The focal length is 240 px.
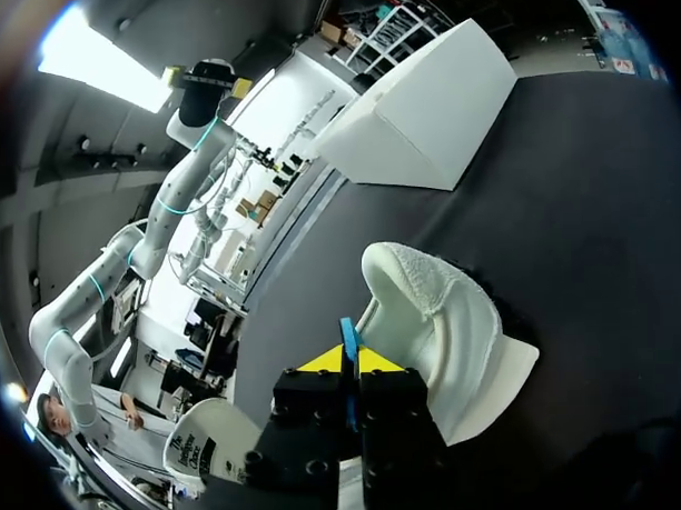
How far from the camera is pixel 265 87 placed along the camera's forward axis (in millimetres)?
3485

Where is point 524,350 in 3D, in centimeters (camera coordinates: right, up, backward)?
(11.7, -6.1, -10.6)

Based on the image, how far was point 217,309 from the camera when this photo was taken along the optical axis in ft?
6.600

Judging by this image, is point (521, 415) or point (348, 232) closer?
point (521, 415)

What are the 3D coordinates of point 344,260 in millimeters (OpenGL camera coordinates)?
(7, -10, -405)

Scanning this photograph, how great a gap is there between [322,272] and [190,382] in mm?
4426

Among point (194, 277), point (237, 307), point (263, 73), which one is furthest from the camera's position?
point (263, 73)

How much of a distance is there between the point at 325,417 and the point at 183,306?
538.3 centimetres

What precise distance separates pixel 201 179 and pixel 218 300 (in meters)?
1.694

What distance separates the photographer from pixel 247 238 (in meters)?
4.143

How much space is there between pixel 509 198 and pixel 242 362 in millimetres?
745

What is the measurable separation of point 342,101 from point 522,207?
4.651 metres

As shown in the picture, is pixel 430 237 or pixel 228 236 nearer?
pixel 430 237

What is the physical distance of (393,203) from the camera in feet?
1.208

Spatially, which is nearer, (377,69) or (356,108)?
(356,108)

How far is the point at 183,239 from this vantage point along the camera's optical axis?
11.639 feet

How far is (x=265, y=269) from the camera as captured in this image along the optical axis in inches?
43.28

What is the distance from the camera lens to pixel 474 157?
0.833 feet

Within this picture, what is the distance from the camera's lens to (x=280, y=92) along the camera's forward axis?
11.763 ft

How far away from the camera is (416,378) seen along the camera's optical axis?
77mm

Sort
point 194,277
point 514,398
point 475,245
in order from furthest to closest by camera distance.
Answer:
point 194,277, point 475,245, point 514,398

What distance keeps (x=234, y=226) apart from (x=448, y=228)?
14.342 feet

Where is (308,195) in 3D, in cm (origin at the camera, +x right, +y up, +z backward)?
(-16.3, 30.6, -116.0)
